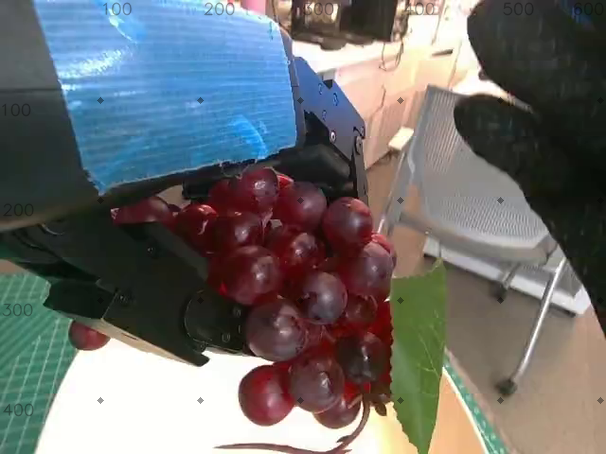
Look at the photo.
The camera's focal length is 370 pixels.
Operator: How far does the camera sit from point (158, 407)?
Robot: 0.8 feet
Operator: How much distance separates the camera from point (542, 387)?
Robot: 4.2 feet
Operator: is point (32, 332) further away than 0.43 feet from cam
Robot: yes
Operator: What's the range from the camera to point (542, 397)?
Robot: 4.1 feet
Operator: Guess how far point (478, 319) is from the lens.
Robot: 5.0 feet
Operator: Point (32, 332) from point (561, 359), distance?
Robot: 5.5 feet
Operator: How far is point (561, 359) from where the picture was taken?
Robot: 4.6 feet
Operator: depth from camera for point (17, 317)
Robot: 1.1 feet
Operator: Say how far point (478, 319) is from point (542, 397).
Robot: 1.2 feet
